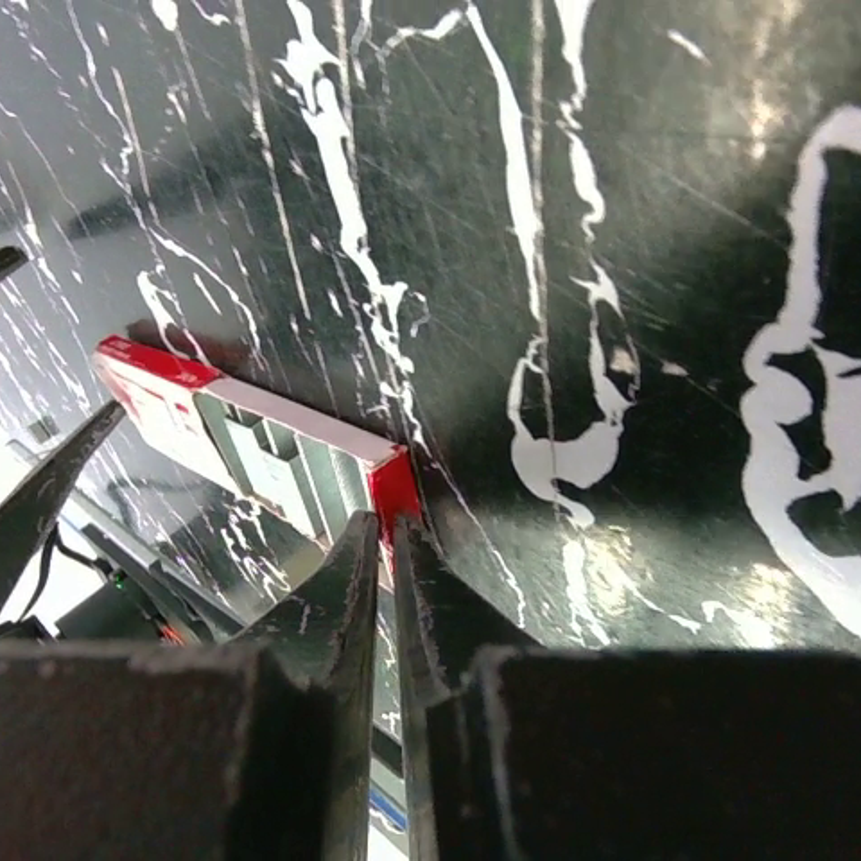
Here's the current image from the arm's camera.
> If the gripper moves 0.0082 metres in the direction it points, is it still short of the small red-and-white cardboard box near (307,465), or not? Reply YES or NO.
YES.
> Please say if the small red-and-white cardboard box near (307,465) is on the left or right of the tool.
Left.
